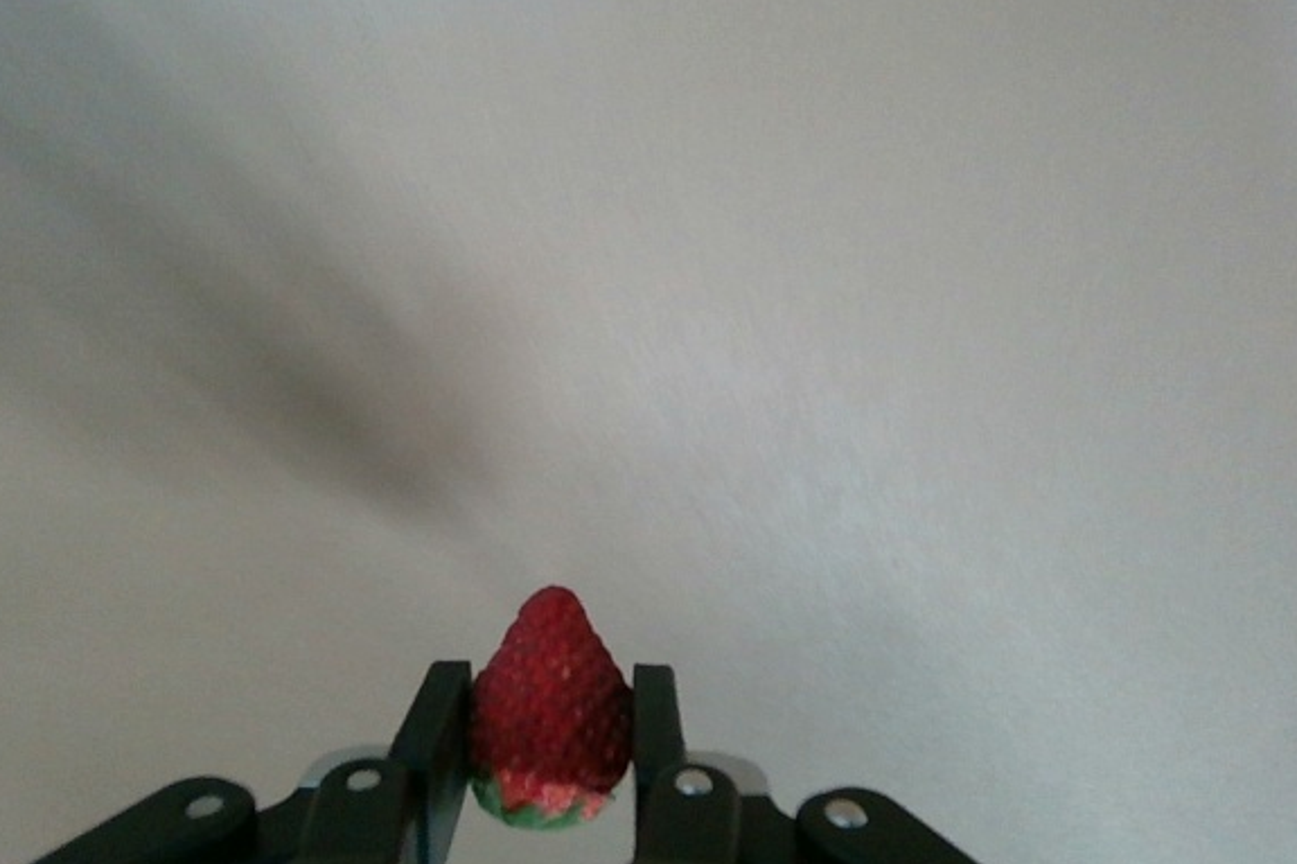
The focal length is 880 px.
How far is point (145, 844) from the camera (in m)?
0.101
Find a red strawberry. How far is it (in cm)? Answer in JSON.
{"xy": [546, 711], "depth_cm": 13.9}
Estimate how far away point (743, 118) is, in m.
0.216
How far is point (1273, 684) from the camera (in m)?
0.290
